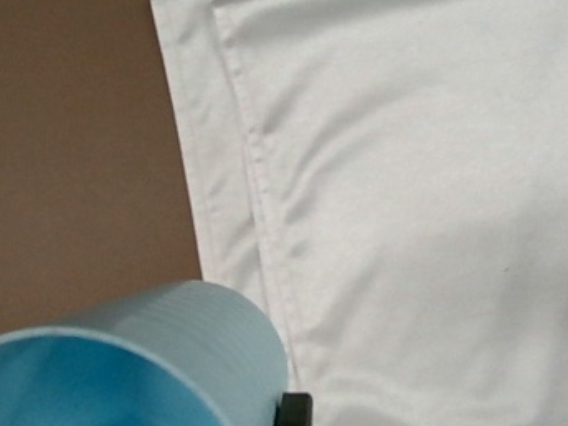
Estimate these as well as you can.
**Where in the image can you see the cup? Answer null if you can't see it.**
column 80, row 413

**In this picture, how far from the camera is the spot at pixel column 73, row 265 in millimetres?**
477mm

**What's the z-distance of the spot at pixel column 481, row 35 from the camera in millimetres?**
453mm

